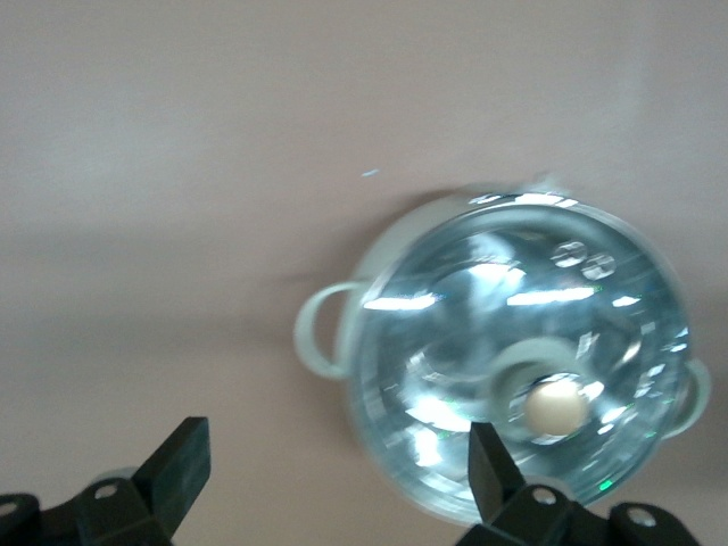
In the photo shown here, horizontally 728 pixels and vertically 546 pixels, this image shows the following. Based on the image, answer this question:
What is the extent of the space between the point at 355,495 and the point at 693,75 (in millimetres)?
526

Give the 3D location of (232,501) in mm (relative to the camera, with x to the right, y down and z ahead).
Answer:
(-143, 237, 464)

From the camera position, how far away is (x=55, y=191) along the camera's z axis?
1.310 ft

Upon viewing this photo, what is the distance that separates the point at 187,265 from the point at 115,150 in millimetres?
120

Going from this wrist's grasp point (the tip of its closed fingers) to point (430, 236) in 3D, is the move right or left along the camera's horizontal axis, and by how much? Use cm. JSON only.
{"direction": "right", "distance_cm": 5.1}

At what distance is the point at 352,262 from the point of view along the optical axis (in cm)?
42.2

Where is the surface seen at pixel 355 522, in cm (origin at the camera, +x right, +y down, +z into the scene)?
(-1.3, 26.5, 47.4)

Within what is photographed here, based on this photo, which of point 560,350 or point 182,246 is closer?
point 560,350

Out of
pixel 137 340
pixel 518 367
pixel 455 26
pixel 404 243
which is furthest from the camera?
pixel 137 340

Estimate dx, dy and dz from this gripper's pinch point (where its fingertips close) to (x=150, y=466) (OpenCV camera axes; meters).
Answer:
(-0.047, -0.012, -0.048)

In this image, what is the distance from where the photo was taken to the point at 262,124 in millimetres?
396

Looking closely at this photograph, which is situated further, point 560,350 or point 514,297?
point 514,297

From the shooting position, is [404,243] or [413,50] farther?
[413,50]

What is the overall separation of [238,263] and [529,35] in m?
0.34

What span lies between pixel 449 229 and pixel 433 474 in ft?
0.60

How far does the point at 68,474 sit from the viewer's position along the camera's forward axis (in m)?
0.45

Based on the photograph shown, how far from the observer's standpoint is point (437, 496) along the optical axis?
327 millimetres

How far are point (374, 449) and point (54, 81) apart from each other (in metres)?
0.41

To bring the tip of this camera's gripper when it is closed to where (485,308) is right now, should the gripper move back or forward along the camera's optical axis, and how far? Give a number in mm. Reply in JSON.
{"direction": "forward", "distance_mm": 141}

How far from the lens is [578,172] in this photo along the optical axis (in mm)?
414

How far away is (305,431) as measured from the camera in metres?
0.45

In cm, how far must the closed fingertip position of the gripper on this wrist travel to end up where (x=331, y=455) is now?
32.0

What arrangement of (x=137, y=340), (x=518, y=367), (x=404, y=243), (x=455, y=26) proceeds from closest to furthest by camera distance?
1. (x=518, y=367)
2. (x=404, y=243)
3. (x=455, y=26)
4. (x=137, y=340)

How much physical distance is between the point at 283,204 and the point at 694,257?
40.5 centimetres

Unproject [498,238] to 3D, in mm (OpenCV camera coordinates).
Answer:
(88, -27, 296)

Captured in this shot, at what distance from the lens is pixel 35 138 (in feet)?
1.28

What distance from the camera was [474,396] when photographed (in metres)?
0.31
